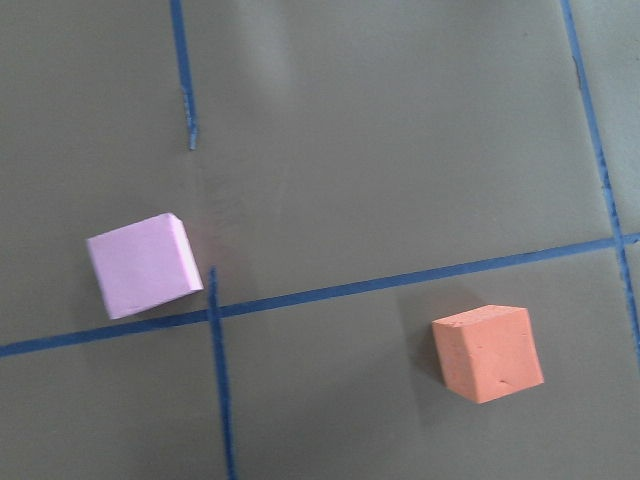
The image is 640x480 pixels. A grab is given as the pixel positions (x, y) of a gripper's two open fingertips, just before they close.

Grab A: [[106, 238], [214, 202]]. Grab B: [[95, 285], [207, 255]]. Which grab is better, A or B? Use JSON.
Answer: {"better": "B", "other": "finger_hits_object"}

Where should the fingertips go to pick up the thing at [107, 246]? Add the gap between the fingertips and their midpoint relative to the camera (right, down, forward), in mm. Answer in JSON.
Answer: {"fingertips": [[96, 285], [203, 249]], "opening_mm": 84, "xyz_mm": [-133, 19, 365]}

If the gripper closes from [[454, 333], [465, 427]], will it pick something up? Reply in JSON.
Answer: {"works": false, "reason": "finger_hits_object"}

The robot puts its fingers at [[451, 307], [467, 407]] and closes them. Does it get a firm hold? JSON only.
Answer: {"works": true}

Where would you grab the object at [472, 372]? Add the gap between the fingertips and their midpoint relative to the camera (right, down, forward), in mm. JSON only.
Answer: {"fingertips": [[468, 299], [500, 400]], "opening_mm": 90, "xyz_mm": [140, 92, 398]}

